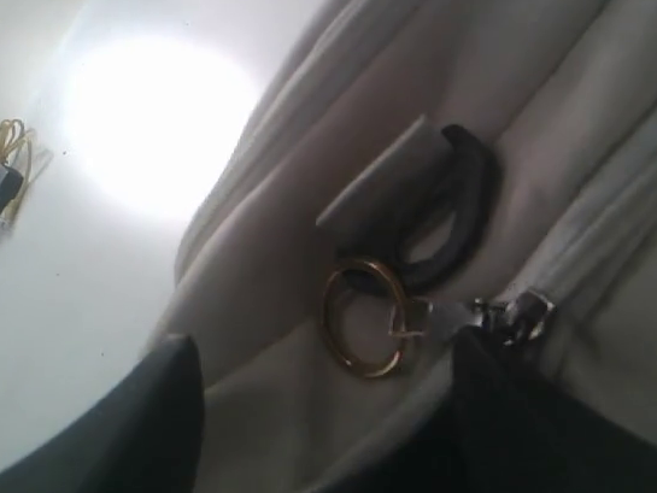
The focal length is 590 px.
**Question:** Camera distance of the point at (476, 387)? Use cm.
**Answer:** 10.2cm from the camera.

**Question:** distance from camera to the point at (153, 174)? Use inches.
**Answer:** Its depth is about 20.8in.

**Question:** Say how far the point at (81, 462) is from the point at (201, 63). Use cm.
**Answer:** Looks like 51.7cm.

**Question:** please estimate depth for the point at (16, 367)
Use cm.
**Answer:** 55.9cm or so.

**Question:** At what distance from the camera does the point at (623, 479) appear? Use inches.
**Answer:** About 2.7in.

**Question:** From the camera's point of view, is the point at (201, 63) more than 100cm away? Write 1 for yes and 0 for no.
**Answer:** 0

